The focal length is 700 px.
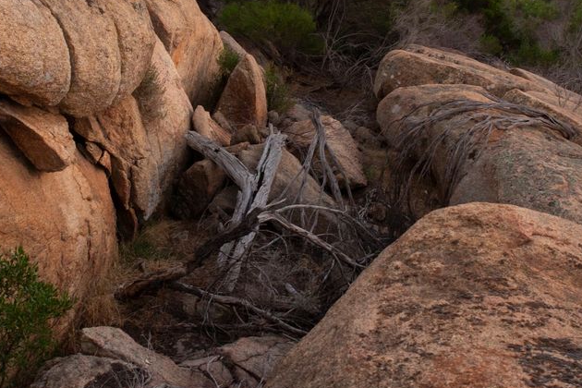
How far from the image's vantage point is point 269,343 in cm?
507

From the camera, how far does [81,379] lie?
162 inches

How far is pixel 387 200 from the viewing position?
26.5ft

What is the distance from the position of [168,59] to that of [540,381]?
622 cm

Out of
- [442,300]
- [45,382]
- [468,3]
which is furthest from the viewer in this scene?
[468,3]

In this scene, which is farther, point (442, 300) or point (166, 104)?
point (166, 104)

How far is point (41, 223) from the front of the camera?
16.1ft

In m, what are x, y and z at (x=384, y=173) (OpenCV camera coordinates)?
(1.16, -0.27, 8.76)

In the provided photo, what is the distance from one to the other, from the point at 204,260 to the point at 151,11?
328cm

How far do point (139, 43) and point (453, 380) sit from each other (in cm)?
451

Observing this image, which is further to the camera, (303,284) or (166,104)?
(166,104)

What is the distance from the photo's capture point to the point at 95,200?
5948mm

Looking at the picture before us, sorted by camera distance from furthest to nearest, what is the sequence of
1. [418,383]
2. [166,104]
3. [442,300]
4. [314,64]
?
[314,64] > [166,104] > [442,300] > [418,383]

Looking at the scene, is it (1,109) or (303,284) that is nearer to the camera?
(1,109)

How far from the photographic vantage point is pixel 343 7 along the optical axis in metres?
15.2

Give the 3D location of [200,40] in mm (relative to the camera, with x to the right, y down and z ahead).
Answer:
(-1244, -2100, 9347)

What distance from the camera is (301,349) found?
3375 millimetres

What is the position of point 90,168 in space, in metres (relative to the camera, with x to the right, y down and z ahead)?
(-1.77, -0.23, 6.09)

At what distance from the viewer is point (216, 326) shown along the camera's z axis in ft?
18.0

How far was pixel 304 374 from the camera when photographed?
3.11 m

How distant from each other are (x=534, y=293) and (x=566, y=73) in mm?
11675

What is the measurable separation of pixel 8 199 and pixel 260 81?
5.68 metres

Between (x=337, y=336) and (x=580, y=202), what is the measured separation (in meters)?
2.84
